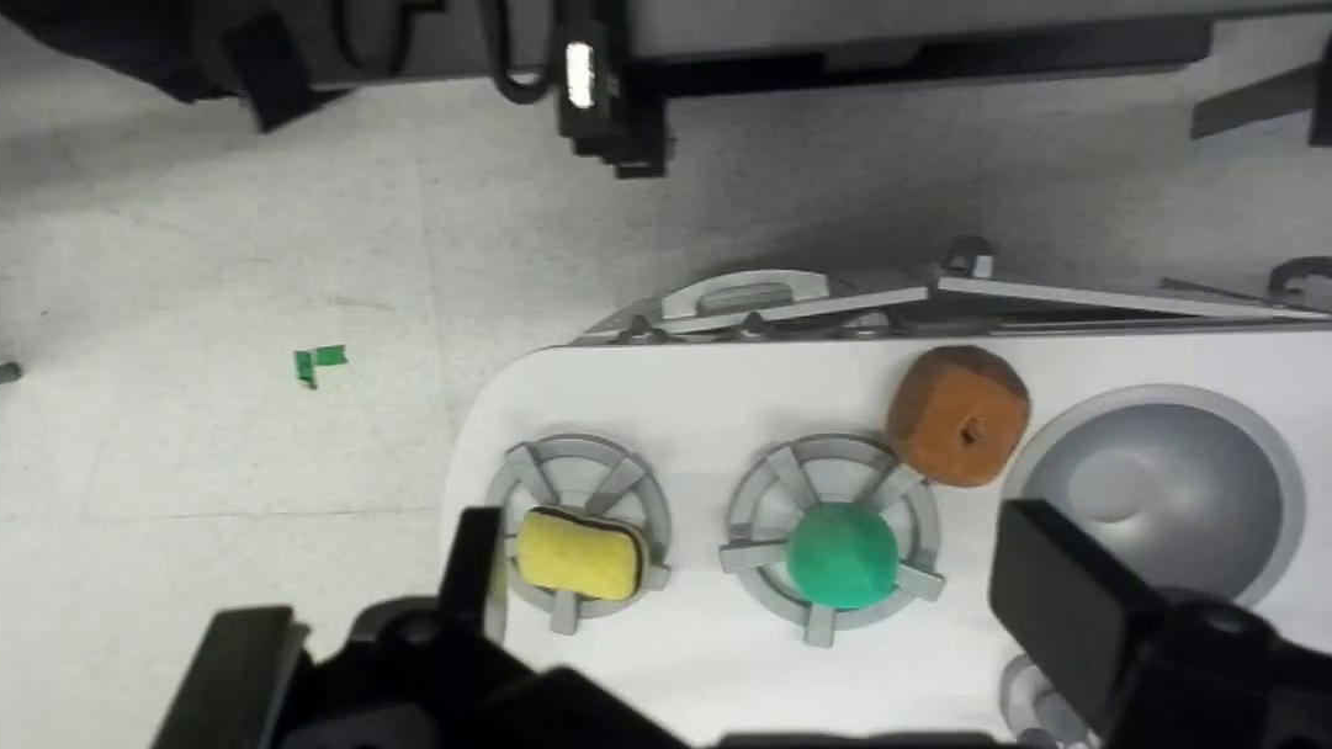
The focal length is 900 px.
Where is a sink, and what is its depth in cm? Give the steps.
Position in the image: (1183, 493)
Edges: (1061, 415), (1296, 551)
Apparent span = sqrt((1296 - 1061)^2 + (551 - 415)^2) = 272 px
Physical span ≈ 15.6 cm
Distance from the camera = focal length * physical span / apparent span = 900 * 15.6 / 272 = 51.6 cm
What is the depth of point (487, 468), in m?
0.66
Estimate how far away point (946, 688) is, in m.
0.61
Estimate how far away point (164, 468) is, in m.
1.32
